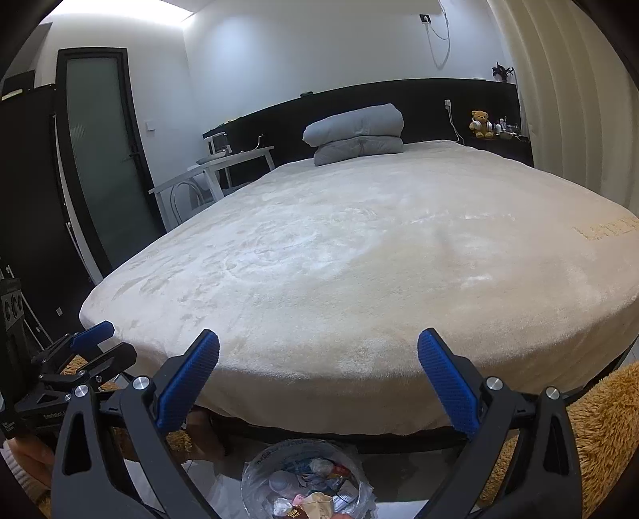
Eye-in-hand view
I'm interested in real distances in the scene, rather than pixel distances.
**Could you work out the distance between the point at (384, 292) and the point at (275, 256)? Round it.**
20 centimeters

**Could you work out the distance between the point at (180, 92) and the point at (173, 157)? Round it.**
75 centimeters

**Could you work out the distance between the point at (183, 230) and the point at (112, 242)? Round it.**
93 centimeters

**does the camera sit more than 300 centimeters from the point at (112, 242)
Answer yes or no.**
no

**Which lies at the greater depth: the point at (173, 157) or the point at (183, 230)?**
the point at (173, 157)

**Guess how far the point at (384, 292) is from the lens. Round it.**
26 centimeters

